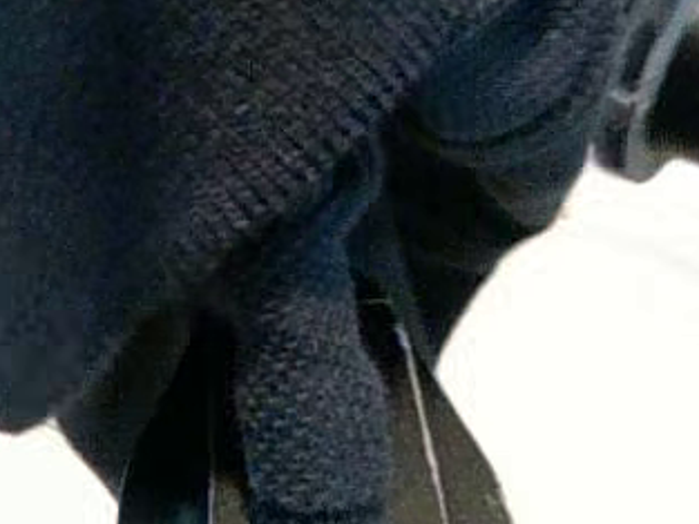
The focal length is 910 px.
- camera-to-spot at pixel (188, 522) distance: 2.7 in
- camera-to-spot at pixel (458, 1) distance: 2.6 in
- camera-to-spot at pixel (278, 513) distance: 2.6 in
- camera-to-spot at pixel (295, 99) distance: 2.5 in
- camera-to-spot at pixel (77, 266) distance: 3.0 in
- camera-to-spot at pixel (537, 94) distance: 3.4 in
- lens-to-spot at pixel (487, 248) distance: 5.2 in
